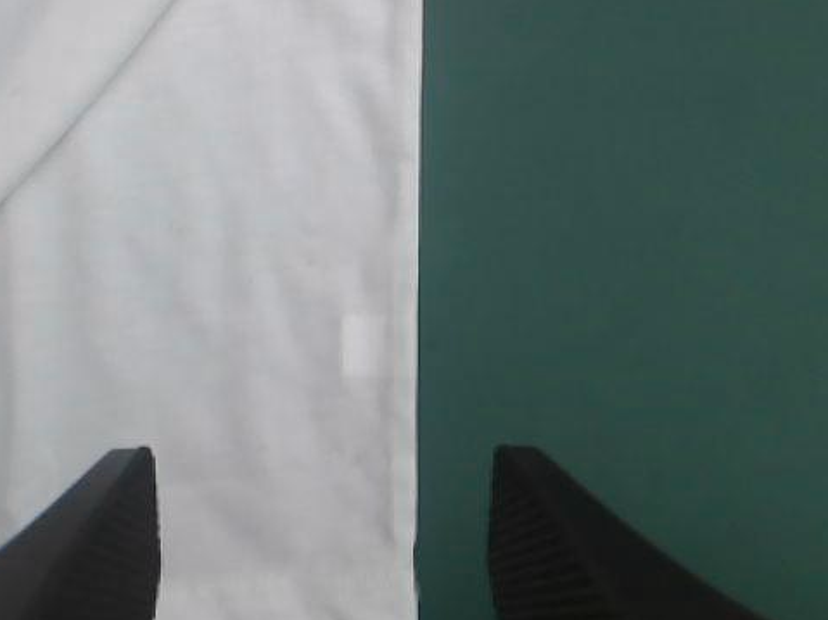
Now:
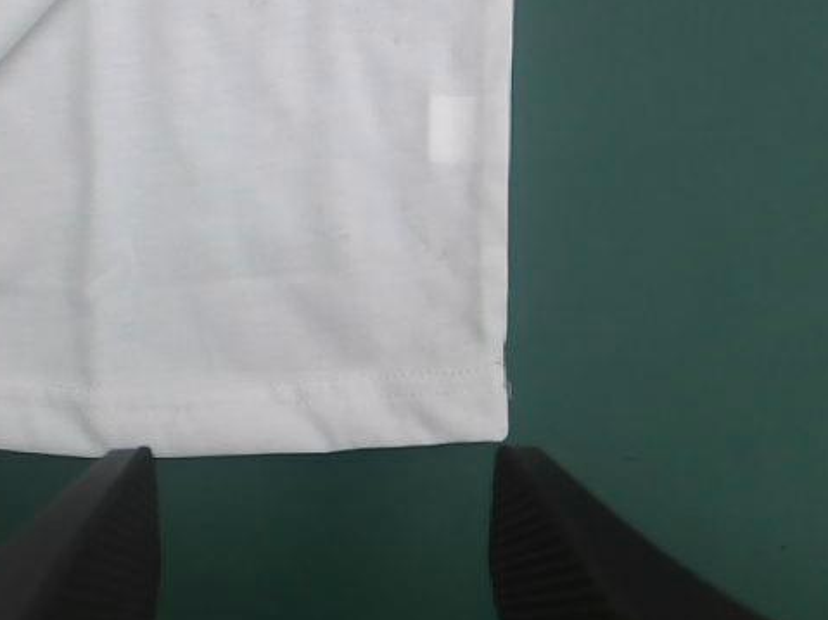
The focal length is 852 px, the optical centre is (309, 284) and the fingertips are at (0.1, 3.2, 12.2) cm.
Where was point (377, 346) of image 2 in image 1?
[293, 550]
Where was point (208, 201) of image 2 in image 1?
[129, 414]
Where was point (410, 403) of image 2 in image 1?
[325, 604]
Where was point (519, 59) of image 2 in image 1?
[425, 282]
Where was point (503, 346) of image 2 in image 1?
[413, 551]
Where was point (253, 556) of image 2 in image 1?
out of view
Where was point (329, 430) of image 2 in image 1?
out of view
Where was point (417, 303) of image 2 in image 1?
[331, 508]
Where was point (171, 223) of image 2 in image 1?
[94, 435]
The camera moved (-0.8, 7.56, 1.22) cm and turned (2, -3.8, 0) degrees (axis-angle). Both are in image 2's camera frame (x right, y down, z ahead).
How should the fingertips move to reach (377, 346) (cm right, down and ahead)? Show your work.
In image 1: (293, 550)
Lens distortion: small
Without the rotation = (293, 550) rotated by (-2, 3.8, 0) degrees = (350, 583)
Disparity in y = 583 - 346 = 237 px
Pixels from centre = 583 - 284 = 299 px
Depth = (focal length × move down - pixels from centre × move ahead) / disparity = (852 × 7.56 - 299 × 1.22) / 237 = (6441.12 - 364.78) / 237 = 6076.34 / 237 = 25.6 cm
Right of the camera = (x - centre x) × depth / focal length = (377 - 309) × 25.6 / 852 = 2.0 cm
Down from the camera = (y - centre y) × depth / focal length = (346 - 284) × 25.6 / 852 = 1.9 cm
Offset = (right, down, depth) - fingertips = (2.0, 1.9, 25.6) - (0.1, 3.2, 12.2) = (1.9, -1.3, 13.4) cm
Between the fingers? no
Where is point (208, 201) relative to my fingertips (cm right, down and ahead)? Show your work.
In image 1: (129, 414)
Lens distortion: small
Without the rotation = (129, 414) rotated by (-2, 3.8, 0) degrees = (186, 443)
Disparity in y = 443 - 201 = 242 px
Pixels from centre = 443 - 284 = 159 px
Depth = (focal length × move down - pixels from centre × move ahead) / disparity = (852 × 7.56 - 159 × 1.22) / 242 = (6441.12 - 193.98) / 242 = 6247.14 / 242 = 25.8 cm
Right of the camera = (x - centre x) × depth / focal length = (208 - 309) × 25.8 / 852 = -3.1 cm
Down from the camera = (y - centre y) × depth / focal length = (201 - 284) × 25.8 / 852 = -2.5 cm
Offset = (right, down, depth) - fingertips = (-3.1, -2.5, 25.8) - (0.1, 3.2, 12.2) = (-3.2, -5.7, 13.6) cm
Between the fingers? no
